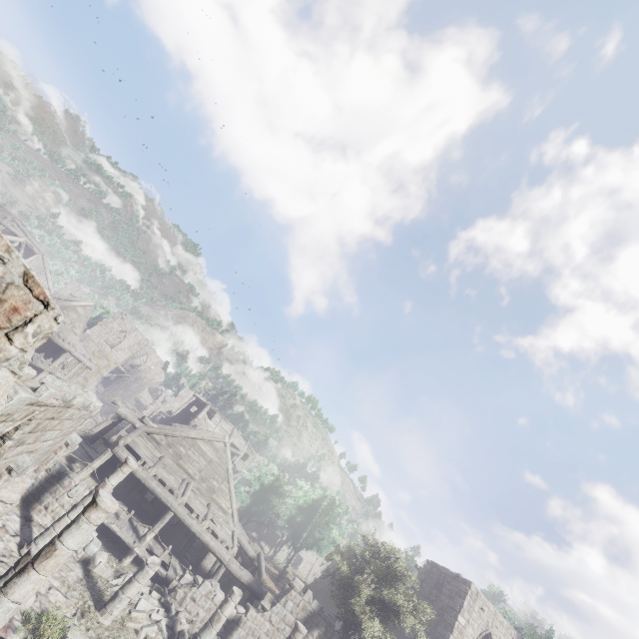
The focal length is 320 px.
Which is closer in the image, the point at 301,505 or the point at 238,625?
the point at 238,625

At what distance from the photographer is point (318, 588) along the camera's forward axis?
31328 mm

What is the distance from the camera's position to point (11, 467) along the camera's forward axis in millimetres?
9000

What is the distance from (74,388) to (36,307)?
8.89 meters

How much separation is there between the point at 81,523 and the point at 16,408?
2.86 meters

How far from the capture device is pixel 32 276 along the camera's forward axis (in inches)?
124

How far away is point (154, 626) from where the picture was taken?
40.6ft

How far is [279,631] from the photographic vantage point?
15.8m

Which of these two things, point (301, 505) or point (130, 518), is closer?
point (130, 518)

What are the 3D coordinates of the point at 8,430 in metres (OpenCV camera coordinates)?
(-6.02, 2.15, 6.18)

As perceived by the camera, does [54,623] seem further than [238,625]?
No

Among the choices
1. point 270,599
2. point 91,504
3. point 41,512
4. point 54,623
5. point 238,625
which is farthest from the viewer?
point 270,599

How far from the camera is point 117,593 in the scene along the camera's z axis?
38.5 feet

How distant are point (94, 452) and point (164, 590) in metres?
11.1

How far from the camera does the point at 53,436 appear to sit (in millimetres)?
10164

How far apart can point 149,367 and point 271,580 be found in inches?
2097

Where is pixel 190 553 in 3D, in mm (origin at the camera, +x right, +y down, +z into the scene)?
(-8359, 15137, 20656)

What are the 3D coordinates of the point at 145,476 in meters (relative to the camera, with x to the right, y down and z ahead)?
(-9.24, 8.34, 16.95)

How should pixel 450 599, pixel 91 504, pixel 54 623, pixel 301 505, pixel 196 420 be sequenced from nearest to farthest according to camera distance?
pixel 91 504 → pixel 54 623 → pixel 450 599 → pixel 301 505 → pixel 196 420

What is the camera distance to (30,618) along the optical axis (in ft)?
30.0

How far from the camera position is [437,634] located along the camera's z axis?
21125mm

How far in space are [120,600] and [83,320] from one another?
27772 mm

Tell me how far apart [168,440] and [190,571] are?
7.02 metres
